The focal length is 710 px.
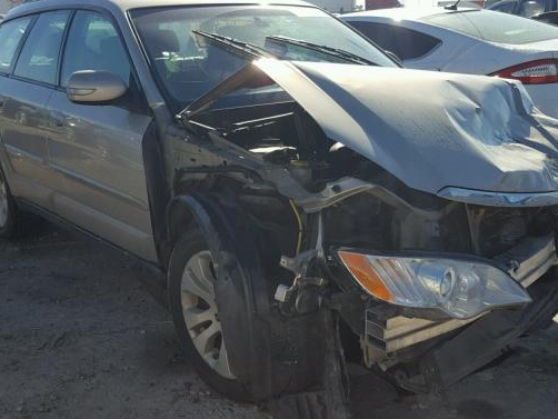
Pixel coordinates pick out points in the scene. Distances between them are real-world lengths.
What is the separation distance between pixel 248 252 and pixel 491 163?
3.33ft

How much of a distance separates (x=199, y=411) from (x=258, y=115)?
57.5 inches

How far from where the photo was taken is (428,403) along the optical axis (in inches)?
125

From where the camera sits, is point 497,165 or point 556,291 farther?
point 556,291

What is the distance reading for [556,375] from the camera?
3394 millimetres

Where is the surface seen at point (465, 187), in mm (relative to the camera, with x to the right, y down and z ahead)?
(665, -79, 2528)

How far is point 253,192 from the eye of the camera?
303 centimetres

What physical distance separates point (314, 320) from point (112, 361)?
1381mm

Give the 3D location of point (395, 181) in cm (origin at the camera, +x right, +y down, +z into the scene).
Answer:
(45, -11, 276)

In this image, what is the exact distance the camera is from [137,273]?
12.8ft

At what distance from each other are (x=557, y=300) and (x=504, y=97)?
973 mm

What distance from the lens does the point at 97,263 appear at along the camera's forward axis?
5147mm

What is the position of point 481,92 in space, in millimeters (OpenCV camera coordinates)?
(915, -527, 3198)

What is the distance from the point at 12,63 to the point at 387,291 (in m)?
3.88

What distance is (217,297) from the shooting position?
9.52 ft

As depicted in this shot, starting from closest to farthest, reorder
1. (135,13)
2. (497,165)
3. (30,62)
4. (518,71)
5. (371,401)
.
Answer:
(497,165) → (371,401) → (135,13) → (30,62) → (518,71)

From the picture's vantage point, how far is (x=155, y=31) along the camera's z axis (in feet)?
12.7

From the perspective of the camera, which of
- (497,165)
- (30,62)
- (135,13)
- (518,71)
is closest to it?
(497,165)

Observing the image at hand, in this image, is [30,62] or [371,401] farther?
[30,62]

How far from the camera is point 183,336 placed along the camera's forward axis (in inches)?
133

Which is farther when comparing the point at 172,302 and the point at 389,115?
the point at 172,302

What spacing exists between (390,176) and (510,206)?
471 millimetres

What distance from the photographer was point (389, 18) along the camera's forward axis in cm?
687
